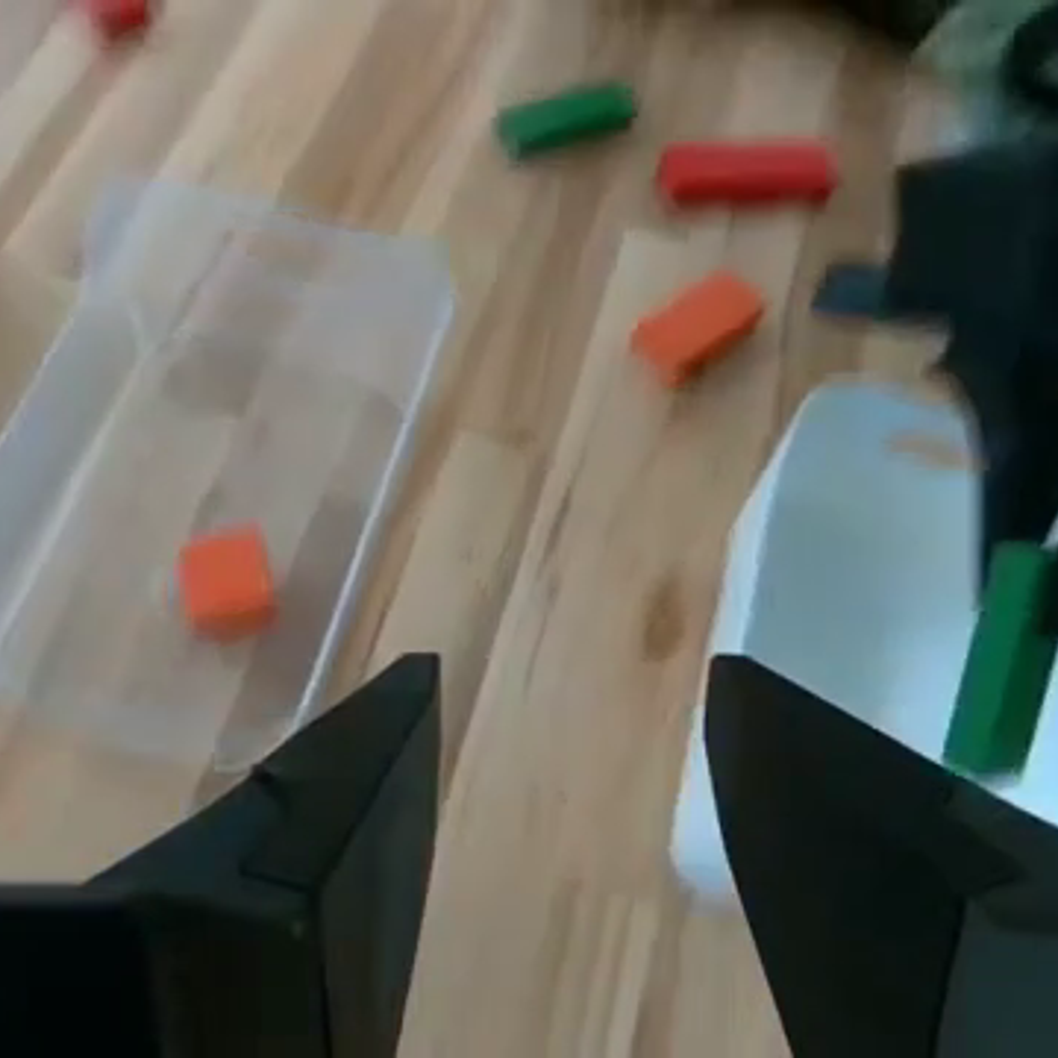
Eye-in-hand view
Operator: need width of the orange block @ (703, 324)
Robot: Just about 35mm.
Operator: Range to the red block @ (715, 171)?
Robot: Its depth is about 485mm.
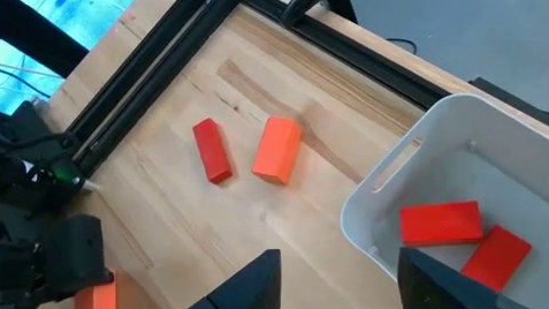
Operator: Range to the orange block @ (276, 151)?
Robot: Its depth is about 371mm.
